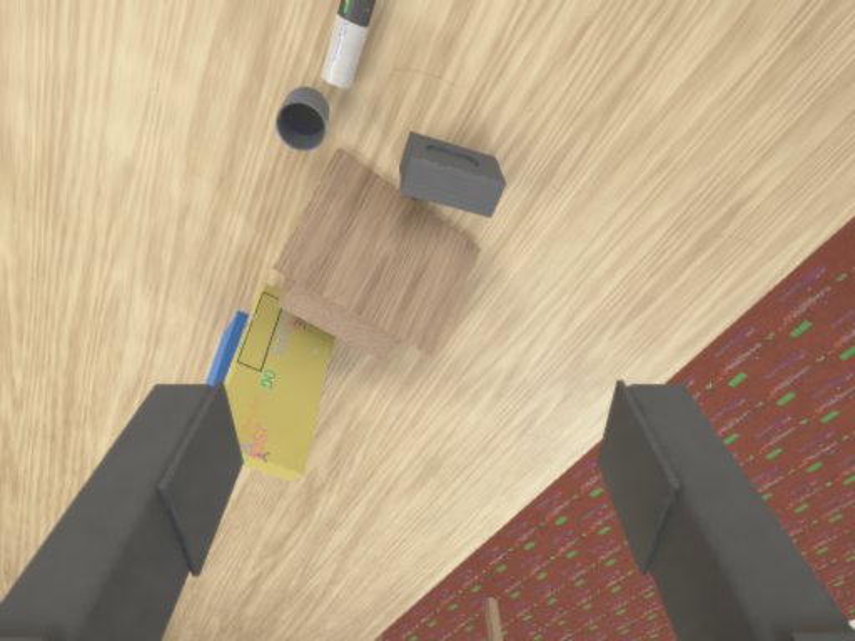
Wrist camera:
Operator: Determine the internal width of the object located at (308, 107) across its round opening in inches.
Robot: about 1 inch
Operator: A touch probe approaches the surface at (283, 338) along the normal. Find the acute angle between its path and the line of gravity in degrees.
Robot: about 78 degrees
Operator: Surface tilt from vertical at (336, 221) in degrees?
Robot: about 47 degrees
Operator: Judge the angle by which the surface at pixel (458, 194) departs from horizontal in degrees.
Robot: about 0 degrees
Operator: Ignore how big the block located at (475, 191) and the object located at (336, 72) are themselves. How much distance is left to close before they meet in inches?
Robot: about 2 inches
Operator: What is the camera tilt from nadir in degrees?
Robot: about 41 degrees
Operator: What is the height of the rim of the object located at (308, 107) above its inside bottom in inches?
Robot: about 1 inch
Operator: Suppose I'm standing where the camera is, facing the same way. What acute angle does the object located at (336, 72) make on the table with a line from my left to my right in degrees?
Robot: about 68 degrees
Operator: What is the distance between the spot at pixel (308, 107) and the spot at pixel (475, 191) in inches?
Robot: about 5 inches
